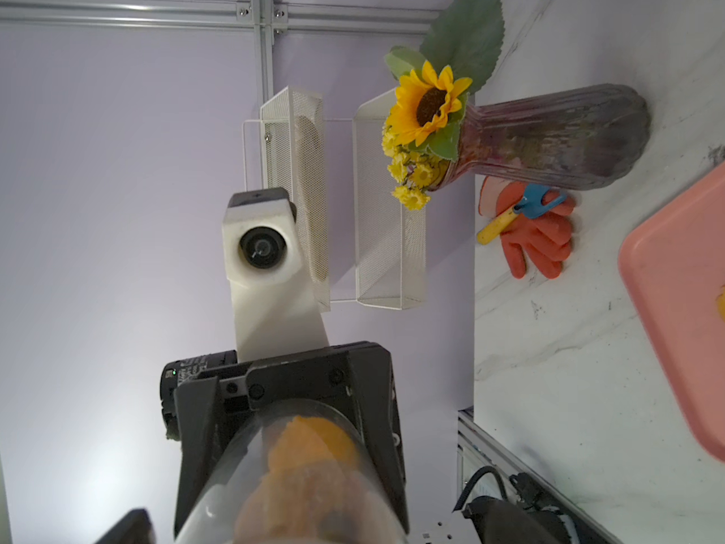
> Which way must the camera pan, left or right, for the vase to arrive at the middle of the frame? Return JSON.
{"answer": "right"}
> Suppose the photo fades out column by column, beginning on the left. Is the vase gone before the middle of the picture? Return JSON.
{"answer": "no"}
